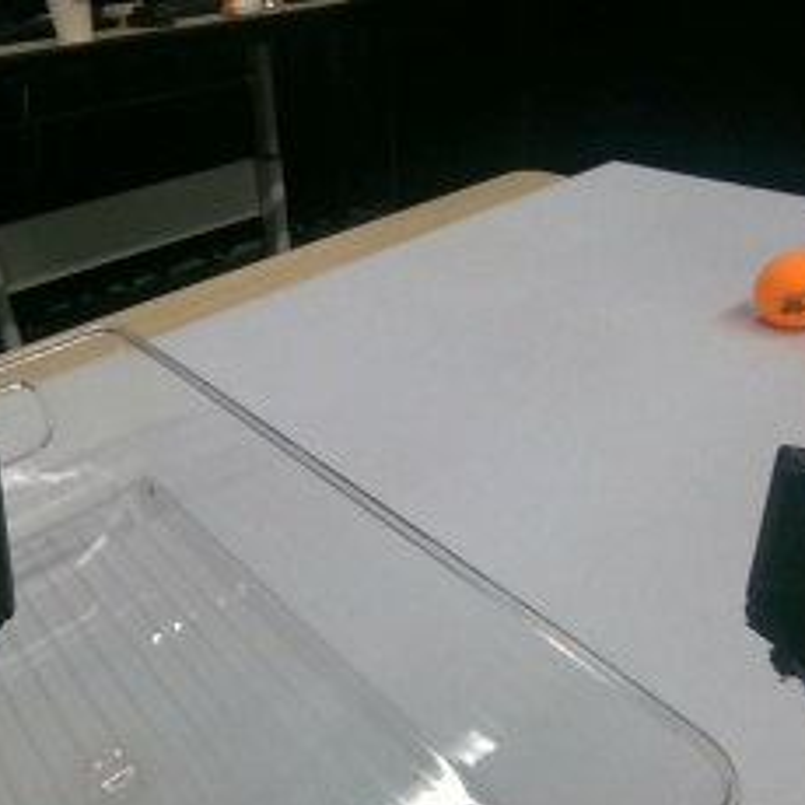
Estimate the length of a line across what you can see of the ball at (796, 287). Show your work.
Physical span ≈ 4.1 cm
Opposite edges: (796, 253), (796, 330)
Span in pixels = 330 − 253 = 77 px
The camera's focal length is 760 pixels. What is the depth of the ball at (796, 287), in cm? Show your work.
Depth = focal length × physical span / span in pixels = 760 × 4.1 / 77 = 40.5 cm
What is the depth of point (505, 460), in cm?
33.4
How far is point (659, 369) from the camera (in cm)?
38.9
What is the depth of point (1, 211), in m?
1.736
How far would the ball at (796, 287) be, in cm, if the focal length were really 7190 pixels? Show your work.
Depth = focal length × physical span / span in pixels = 7190 × 4.1 / 77 = 382.8 cm
